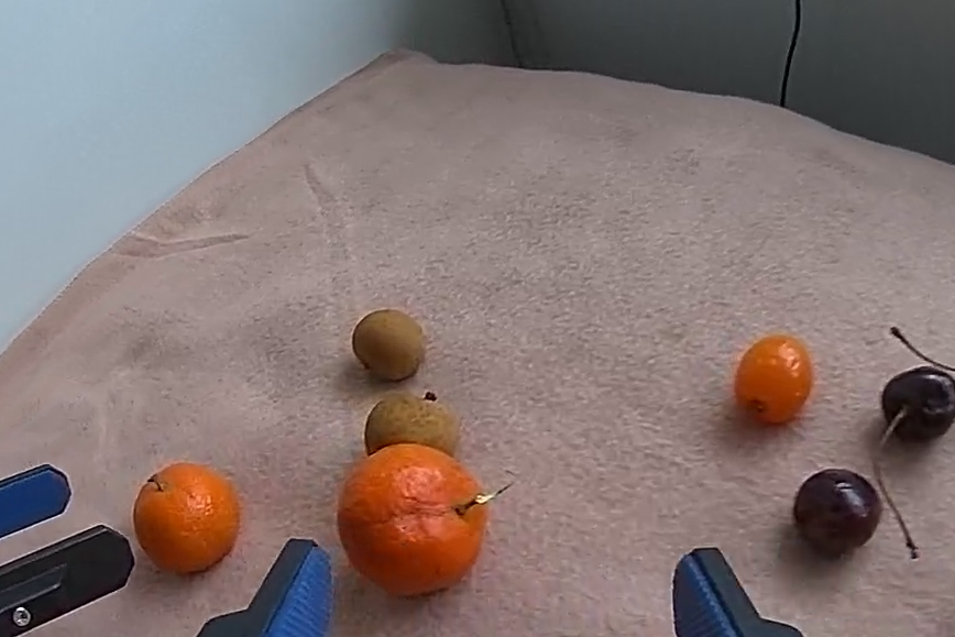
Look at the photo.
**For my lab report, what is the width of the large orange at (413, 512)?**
39 mm

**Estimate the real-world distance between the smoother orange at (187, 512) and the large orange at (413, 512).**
84 mm

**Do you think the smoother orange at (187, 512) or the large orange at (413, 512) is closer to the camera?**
the large orange

